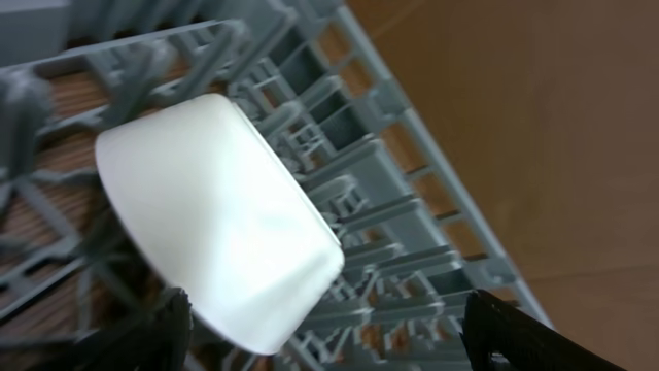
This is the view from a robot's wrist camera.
Input: Give me the range from the camera to the spot at (x=489, y=346). Roughly is fine.
Output: Approximately 81 mm
Input: Between the spot at (x=527, y=335) and the spot at (x=485, y=143), which is nearer the lens?
Output: The spot at (x=527, y=335)
Input: How far is the spot at (x=613, y=19) from where the picture was taken? Roughly is fine.
Output: Approximately 285 mm
Input: Depth to the spot at (x=161, y=68), please. Roughly is fine.
Output: Approximately 145 mm
Input: Estimate the distance from the camera to the spot at (x=643, y=207). Roughly is fine.
Output: Approximately 330 mm
Input: distance from camera to the spot at (x=643, y=183)? Roughly is fine.
Output: Approximately 322 mm
